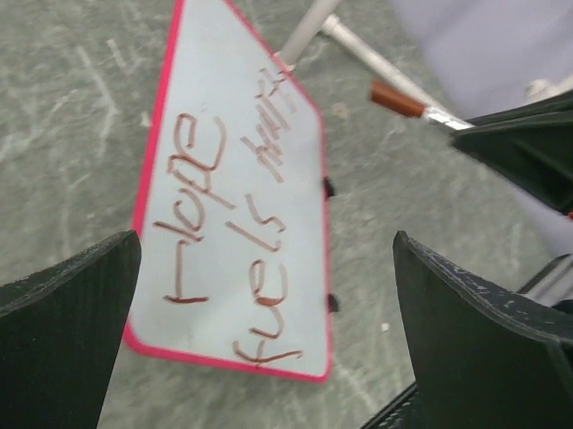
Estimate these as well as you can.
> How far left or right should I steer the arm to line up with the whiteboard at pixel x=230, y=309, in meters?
Roughly 0.035 meters left for the whiteboard at pixel x=230, y=309.
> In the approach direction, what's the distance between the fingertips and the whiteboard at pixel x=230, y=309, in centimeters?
5.9 centimeters along the approach axis.
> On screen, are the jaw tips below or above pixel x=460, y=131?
In the photo, the jaw tips are below pixel x=460, y=131.
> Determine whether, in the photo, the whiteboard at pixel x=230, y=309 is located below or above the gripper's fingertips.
In the photo, the whiteboard at pixel x=230, y=309 is below the gripper's fingertips.
